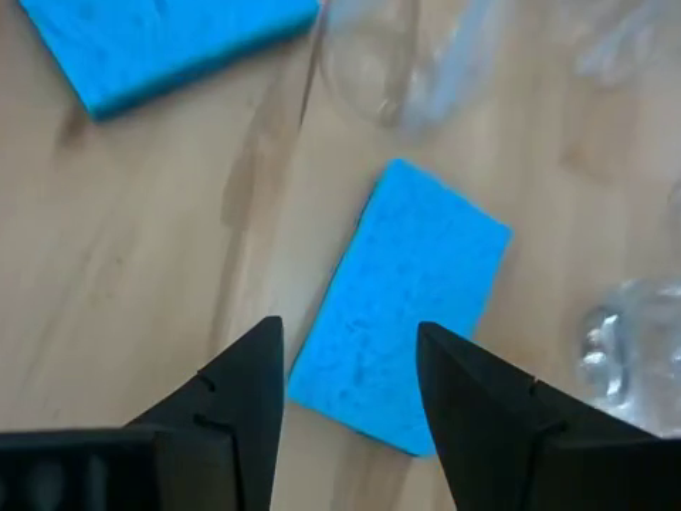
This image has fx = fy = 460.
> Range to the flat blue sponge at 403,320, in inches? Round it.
8in
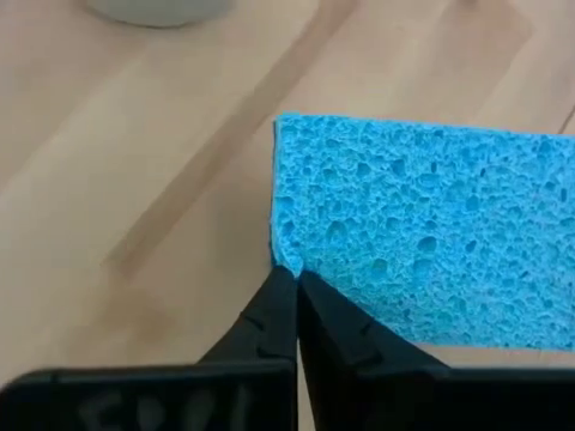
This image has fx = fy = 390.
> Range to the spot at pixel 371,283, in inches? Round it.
4in
